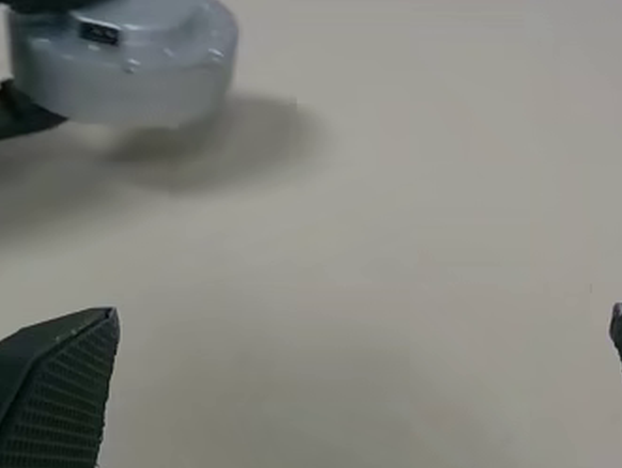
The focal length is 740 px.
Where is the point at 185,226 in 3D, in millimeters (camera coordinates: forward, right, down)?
(295, -50, -3)

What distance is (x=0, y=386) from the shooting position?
7.1 cm

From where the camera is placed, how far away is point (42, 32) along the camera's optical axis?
0.272 metres

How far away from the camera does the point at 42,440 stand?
0.073 m

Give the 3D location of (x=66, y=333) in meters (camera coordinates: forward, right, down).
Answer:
(0.085, -0.029, 0.012)

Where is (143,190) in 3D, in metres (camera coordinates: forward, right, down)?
(0.316, -0.072, -0.019)

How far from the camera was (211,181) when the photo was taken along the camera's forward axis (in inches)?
12.60

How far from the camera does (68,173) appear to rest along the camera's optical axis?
1.081ft

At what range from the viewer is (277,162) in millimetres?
332

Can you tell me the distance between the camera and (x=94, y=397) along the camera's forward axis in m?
0.093

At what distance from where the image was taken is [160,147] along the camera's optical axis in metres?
0.347

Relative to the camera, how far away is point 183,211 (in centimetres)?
30.3
